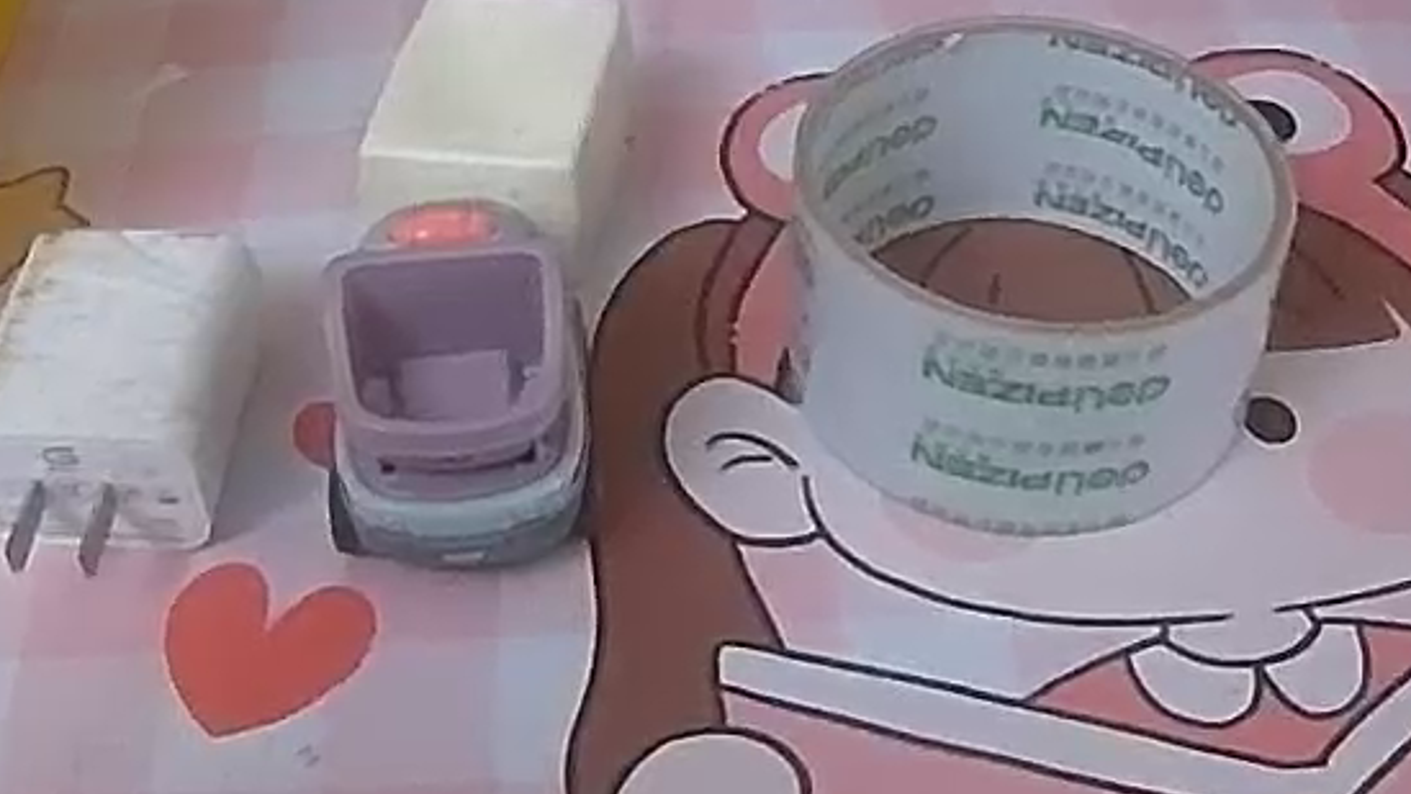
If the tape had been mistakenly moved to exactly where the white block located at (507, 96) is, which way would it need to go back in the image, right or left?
right
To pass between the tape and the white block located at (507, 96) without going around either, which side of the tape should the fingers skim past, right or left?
left
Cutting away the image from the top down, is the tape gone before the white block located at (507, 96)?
no
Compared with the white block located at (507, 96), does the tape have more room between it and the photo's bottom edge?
no
